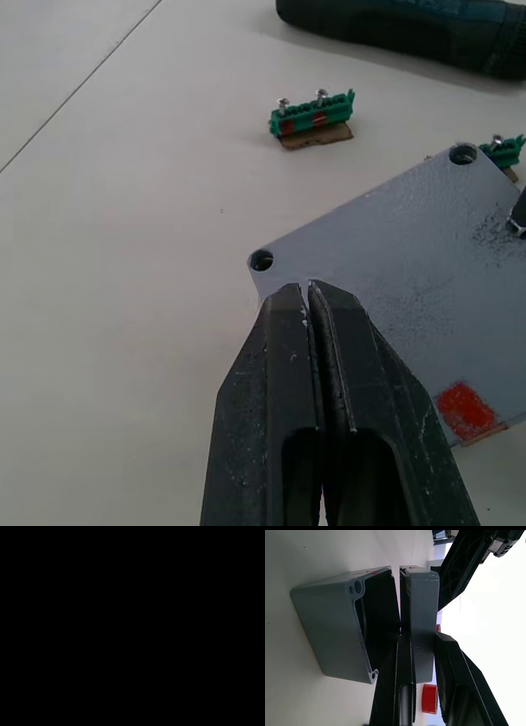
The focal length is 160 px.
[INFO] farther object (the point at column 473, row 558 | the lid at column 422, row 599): point at column 473, row 558
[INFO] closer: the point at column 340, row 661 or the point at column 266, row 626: point at column 266, row 626
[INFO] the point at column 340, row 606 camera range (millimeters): 84
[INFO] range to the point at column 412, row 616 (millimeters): 86
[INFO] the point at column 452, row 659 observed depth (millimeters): 66
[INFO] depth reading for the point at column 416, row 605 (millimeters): 84
